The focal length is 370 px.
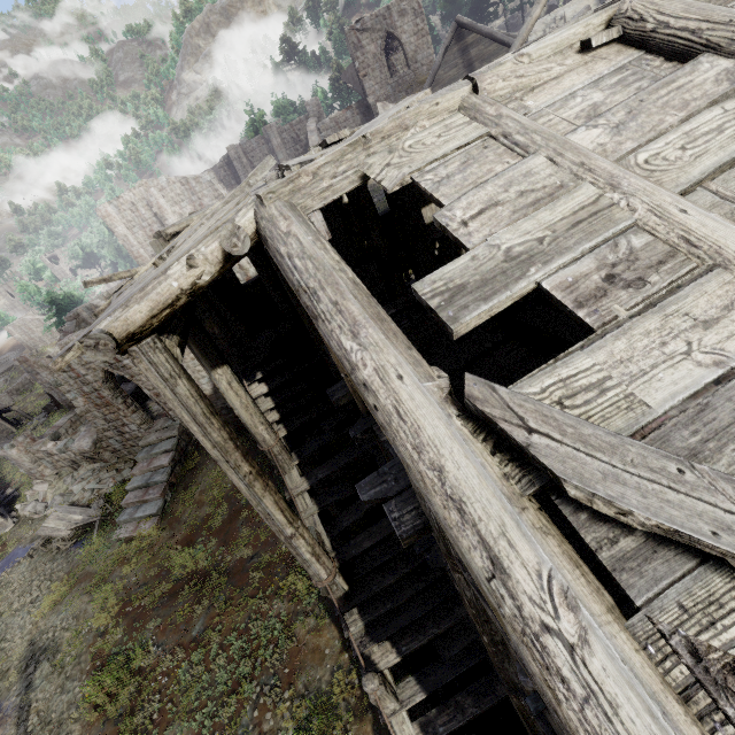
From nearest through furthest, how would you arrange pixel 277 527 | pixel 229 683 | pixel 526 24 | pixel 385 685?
1. pixel 277 527
2. pixel 385 685
3. pixel 229 683
4. pixel 526 24

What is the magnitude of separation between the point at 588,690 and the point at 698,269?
2.73 m

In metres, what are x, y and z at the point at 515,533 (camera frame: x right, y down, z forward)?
(0.79, 0.89, 1.96)

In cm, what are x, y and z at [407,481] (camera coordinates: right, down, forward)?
(43, 125, 401)

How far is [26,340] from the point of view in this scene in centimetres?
7238

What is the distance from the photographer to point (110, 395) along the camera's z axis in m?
18.6

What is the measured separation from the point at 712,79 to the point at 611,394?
136 inches

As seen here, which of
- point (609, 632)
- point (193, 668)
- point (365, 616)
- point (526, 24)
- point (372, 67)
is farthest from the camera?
point (372, 67)

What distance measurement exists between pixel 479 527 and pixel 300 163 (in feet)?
13.6

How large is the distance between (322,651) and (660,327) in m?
10.7

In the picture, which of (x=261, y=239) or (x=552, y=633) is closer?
(x=552, y=633)

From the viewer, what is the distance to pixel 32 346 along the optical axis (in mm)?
73188

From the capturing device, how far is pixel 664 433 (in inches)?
84.9

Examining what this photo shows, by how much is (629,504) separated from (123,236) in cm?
4200

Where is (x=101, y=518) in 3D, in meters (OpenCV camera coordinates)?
(-12.77, 7.26, 17.66)

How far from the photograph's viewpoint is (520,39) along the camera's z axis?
15750 millimetres

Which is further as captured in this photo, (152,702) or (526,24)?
(526,24)

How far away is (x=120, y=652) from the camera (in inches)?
464

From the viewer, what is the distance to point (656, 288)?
104 inches

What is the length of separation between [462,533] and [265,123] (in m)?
50.8

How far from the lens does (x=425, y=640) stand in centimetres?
669

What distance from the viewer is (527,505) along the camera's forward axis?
209 centimetres

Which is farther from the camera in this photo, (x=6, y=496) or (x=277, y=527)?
(x=6, y=496)
